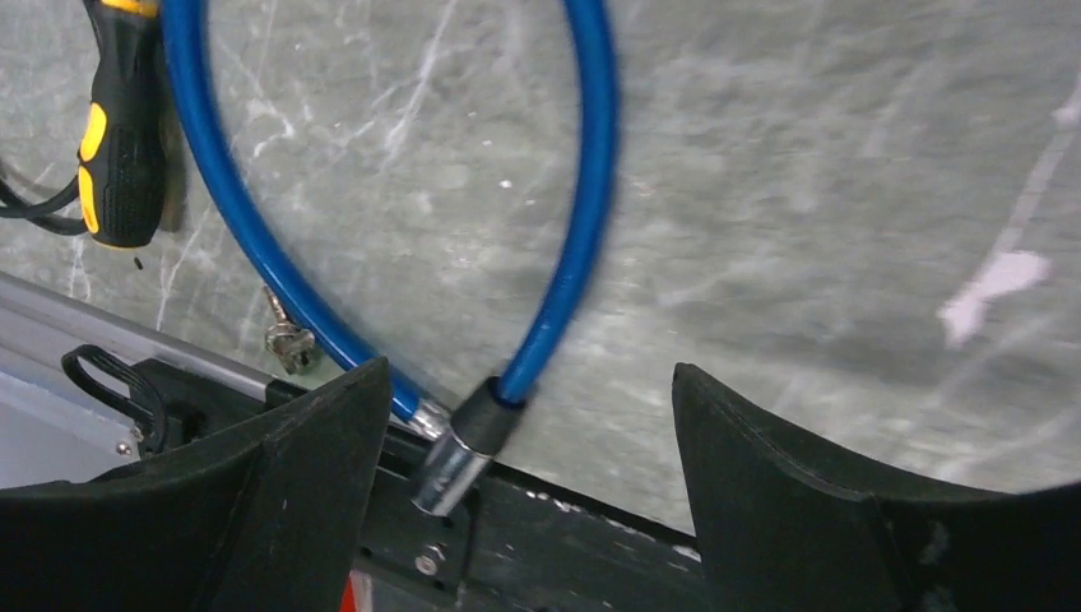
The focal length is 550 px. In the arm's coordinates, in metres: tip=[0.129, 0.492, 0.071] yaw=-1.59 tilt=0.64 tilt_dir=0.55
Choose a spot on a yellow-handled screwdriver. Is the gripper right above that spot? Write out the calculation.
Yellow-handled screwdriver: pixel (121, 152)
Spot straight below the gripper: (594, 305)
Error right in the image ≈ -0.194 m
Error up in the image ≈ 0.050 m
Image right, in the arm's axes = (cos(yaw), sin(yaw)) = (cos(-1.59), sin(-1.59)) = (-0.019, -1.000)
Image up, in the arm's axes = (-sin(yaw), cos(yaw)) = (1.000, -0.019)
Move = error right × image right + error up × image up = -0.194 × (-0.019, -1.000) + 0.050 × (1.000, -0.019) = (0.054, 0.193) m
New position = tip + move = (0.129, 0.492) + (0.054, 0.193) = (0.183, 0.685) m
Length of the move = √(0.054² + 0.193²) = 0.200 m
Lined up (within 0.02 m)? 0.200 ≥ 0.02, so no
